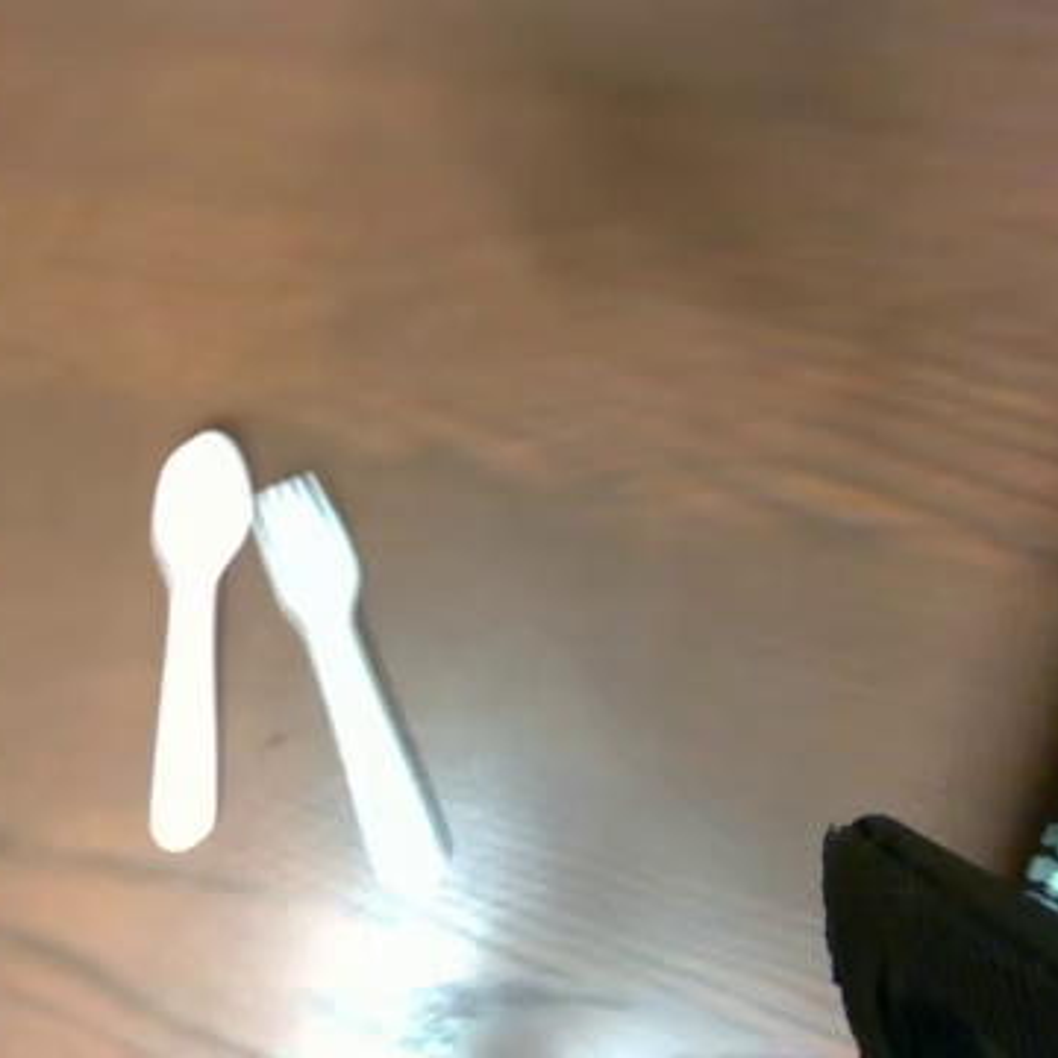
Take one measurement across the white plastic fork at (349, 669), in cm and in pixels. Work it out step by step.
Real span ≈ 16.6 cm
Edges: (284, 484), (428, 891)
Span in the image = √((428 − 284)² + (891 − 484)²) = 432 px
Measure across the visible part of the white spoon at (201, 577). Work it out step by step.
Real span ≈ 16.4 cm
Edges: (199, 842), (203, 433)
Span in the image = √((203 − 199)² + (842 − 433)²) = 409 px
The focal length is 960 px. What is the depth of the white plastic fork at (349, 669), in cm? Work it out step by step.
Distance = focal length × real span / span in the image = 960 × 16.6 / 432 = 36.9 cm
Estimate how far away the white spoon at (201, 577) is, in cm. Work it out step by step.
Distance = focal length × real span / span in the image = 960 × 16.4 / 409 = 38.5 cm
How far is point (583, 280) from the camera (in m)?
0.352
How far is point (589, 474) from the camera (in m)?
0.352
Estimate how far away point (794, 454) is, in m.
0.337
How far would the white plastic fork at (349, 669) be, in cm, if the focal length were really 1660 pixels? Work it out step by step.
Distance = focal length × real span / span in the image = 1660 × 16.6 / 432 = 63.8 cm
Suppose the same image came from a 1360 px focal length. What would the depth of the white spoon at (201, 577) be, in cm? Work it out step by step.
Distance = focal length × real span / span in the image = 1360 × 16.4 / 409 = 54.5 cm
